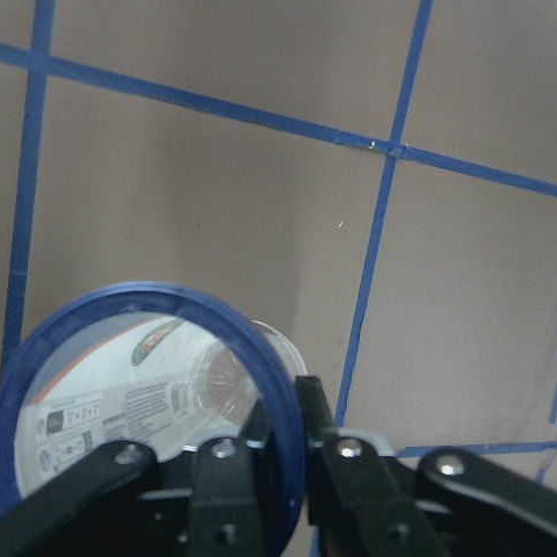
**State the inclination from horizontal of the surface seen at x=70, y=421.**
around 33°

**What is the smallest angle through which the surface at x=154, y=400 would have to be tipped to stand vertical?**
around 45°

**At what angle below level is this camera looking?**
around 61°

